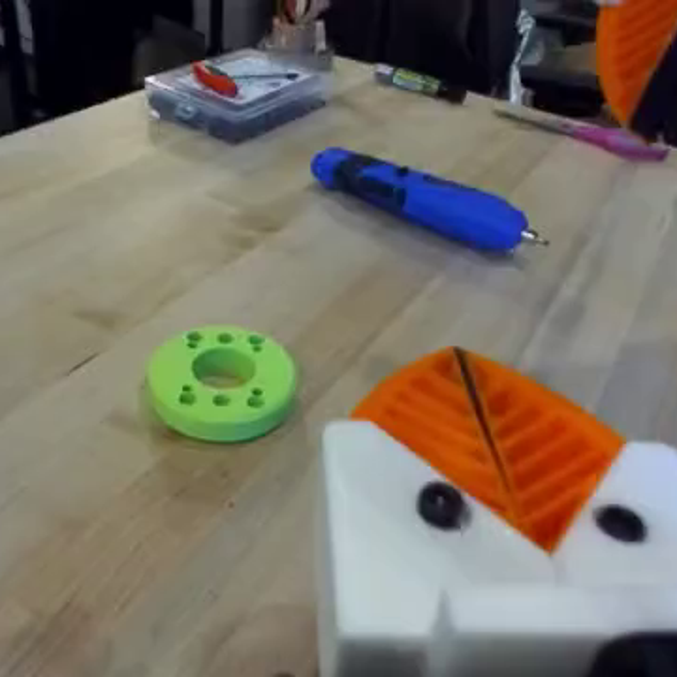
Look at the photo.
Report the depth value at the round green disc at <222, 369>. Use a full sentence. The round green disc at <222, 369> is at a depth of 0.429 m.
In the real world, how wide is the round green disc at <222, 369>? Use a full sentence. In reality, the round green disc at <222, 369> is 0.086 m wide.
